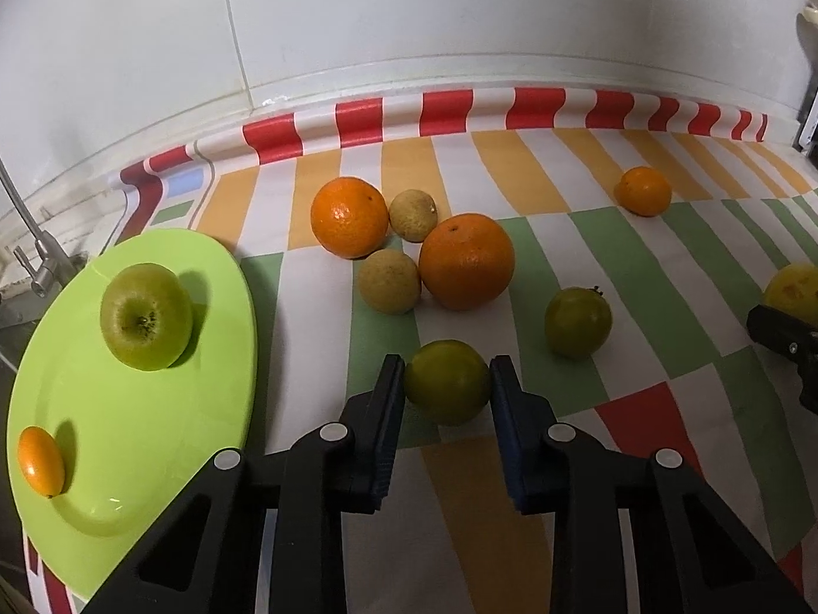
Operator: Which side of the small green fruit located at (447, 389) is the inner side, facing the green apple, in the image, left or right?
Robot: left
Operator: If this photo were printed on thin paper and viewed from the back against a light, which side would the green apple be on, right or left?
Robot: right
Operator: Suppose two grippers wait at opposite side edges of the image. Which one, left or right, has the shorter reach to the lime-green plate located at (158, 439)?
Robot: left
